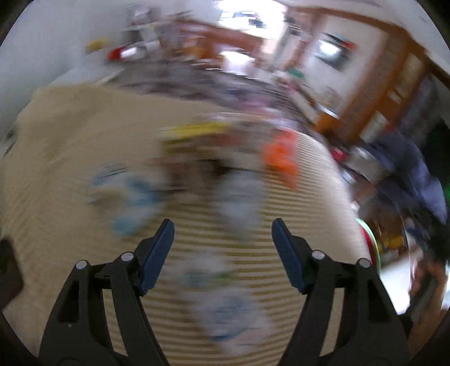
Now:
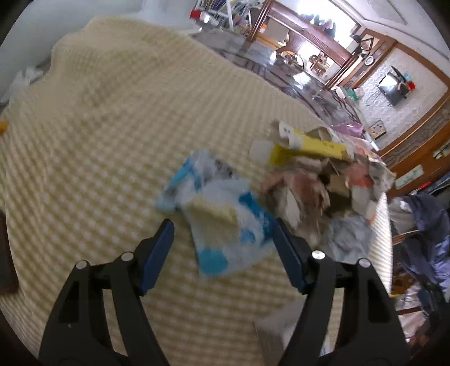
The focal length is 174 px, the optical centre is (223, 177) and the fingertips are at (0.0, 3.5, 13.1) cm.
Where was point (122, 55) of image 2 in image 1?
[60, 117]
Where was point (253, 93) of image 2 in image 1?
[155, 112]
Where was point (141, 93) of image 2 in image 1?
[76, 140]
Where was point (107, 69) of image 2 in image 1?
[53, 130]
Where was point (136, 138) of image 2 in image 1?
[77, 171]
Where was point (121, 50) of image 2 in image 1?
[59, 113]
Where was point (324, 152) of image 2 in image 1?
[194, 133]
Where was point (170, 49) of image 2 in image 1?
[92, 101]
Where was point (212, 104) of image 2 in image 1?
[124, 132]
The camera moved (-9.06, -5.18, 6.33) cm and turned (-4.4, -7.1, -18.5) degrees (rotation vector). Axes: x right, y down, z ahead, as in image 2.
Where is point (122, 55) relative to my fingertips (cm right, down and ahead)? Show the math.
In image 1: (60, 117)
Lens distortion: too large to triangulate
Estimated depth ≈ 15.4 cm
Right of the camera ≈ -13.1 cm
Down from the camera ≈ -15.7 cm
Offset = (right, down, depth) − fingertips = (-13.1, -15.7, 15.4) − (0.0, 3.5, 13.1) = (-13.1, -19.2, 2.3) cm
Would closing now pinch that exact spot? no
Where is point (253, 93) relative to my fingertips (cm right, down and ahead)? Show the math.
In image 1: (155, 112)
Lens distortion: too large to triangulate
Estimated depth ≈ 25.0 cm
Right of the camera ≈ 4.8 cm
Down from the camera ≈ -13.2 cm
Offset = (right, down, depth) − fingertips = (4.8, -13.2, 25.0) − (0.0, 3.5, 13.1) = (4.8, -16.7, 11.9) cm
Would closing now pinch that exact spot? no
